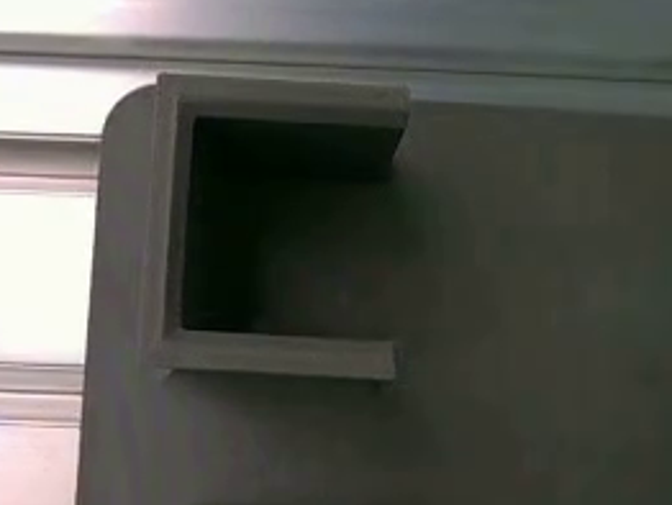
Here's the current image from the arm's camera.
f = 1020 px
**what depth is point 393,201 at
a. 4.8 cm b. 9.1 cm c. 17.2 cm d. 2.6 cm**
c

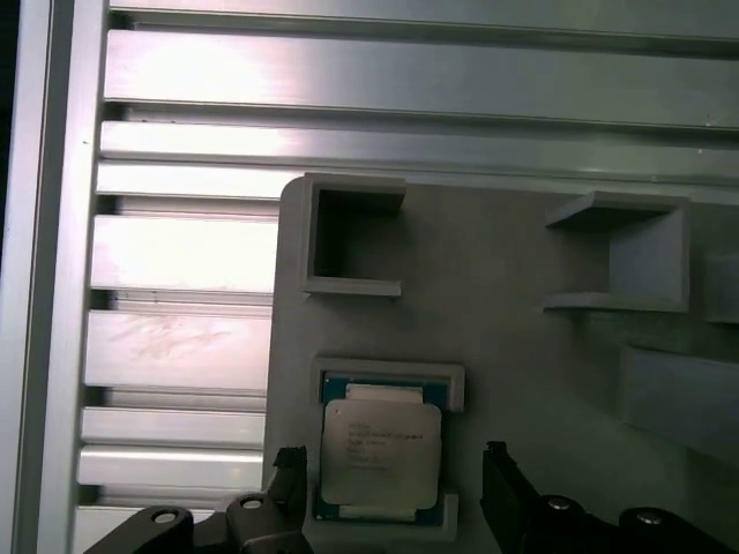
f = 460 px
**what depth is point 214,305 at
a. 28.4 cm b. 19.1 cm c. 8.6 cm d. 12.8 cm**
b

